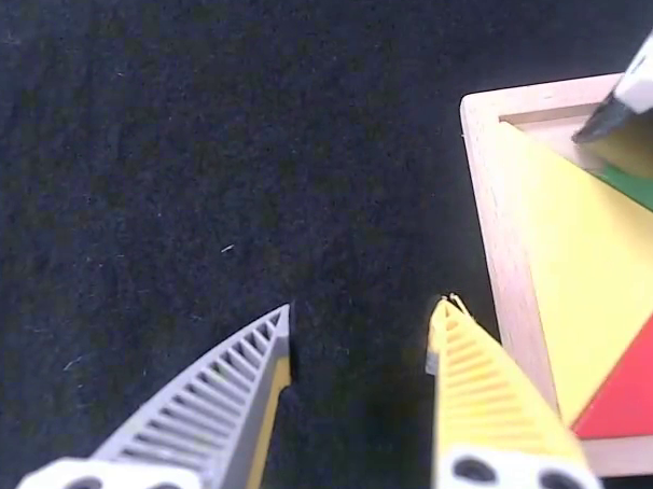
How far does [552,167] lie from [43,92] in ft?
0.62

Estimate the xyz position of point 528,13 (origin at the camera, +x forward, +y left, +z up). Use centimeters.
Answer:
(17.8, -7.3, 8.4)

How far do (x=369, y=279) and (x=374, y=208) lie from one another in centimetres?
2.4

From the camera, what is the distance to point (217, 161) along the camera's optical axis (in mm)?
173

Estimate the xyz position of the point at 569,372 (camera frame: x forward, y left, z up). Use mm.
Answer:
(139, -68, -36)

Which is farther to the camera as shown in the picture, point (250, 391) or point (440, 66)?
point (440, 66)

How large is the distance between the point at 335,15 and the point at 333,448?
153 millimetres

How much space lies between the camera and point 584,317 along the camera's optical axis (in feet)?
0.47

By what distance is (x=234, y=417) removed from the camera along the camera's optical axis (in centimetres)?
9.3

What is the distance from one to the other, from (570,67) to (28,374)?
0.21 metres

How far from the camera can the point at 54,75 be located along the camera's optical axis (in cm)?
19.2

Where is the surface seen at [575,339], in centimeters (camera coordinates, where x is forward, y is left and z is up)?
(14.2, -7.1, -2.7)

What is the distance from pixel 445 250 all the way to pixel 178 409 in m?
0.10

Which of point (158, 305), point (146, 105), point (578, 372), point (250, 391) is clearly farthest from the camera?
point (146, 105)

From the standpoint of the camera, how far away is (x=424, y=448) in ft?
0.46

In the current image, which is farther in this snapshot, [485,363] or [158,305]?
[158,305]

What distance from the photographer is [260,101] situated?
17.9 cm

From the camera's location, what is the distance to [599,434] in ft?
0.44

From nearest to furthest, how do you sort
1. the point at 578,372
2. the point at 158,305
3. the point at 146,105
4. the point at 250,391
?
1. the point at 250,391
2. the point at 578,372
3. the point at 158,305
4. the point at 146,105

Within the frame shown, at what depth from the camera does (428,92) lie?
6.81 inches

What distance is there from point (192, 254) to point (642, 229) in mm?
142

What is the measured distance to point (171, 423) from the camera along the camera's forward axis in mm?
91

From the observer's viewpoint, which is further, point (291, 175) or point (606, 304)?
point (291, 175)
